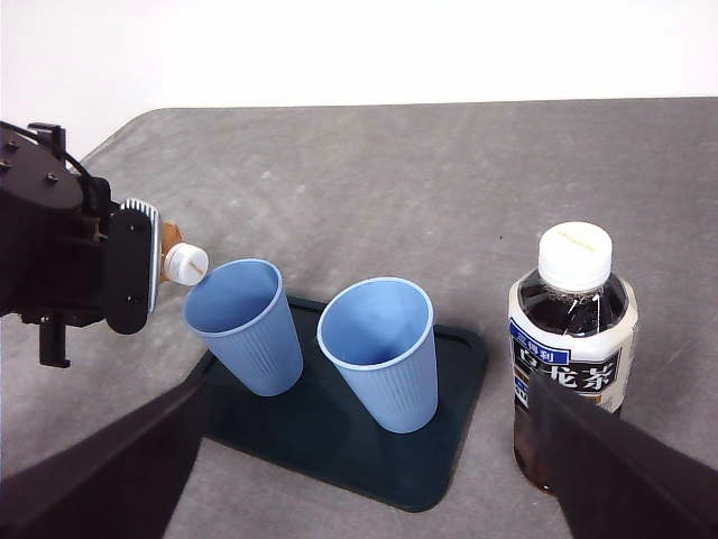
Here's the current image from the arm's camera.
Q: From this vantage point, how far off is the dark bottle at (572, 349) (centimeters)?
A: 23.6 centimetres
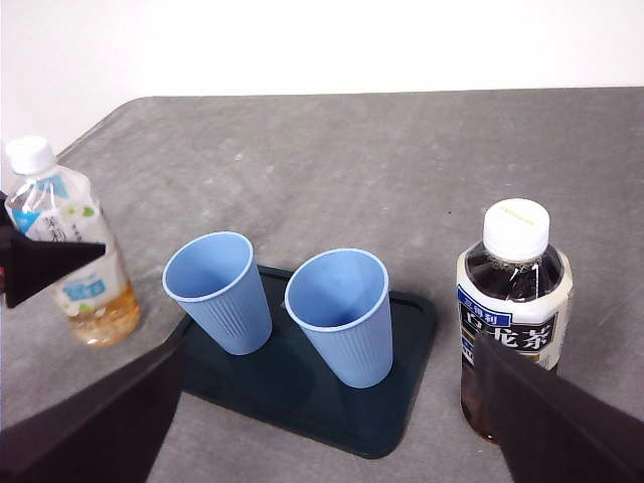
Q: From this vantage point, how far off is the tilted bottle at (89, 286) (centimeters)?
A: 42.7 centimetres
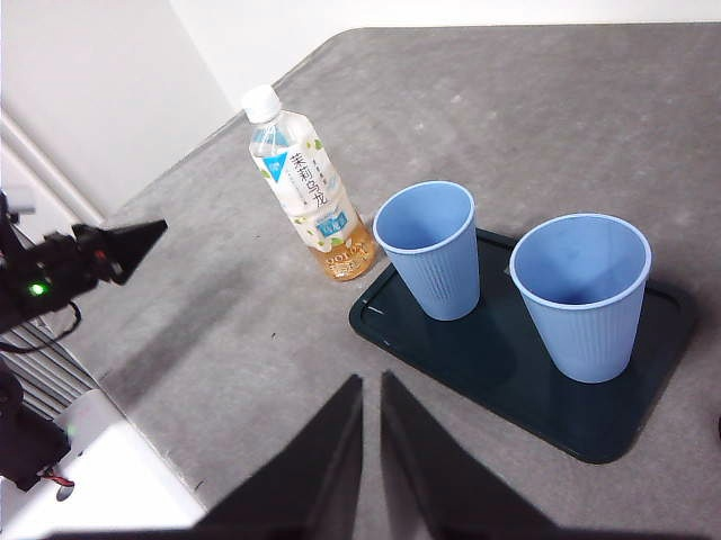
Q: From this vantage point, how far off is the point at (255, 52) (centimeters)?
A: 115.4 centimetres
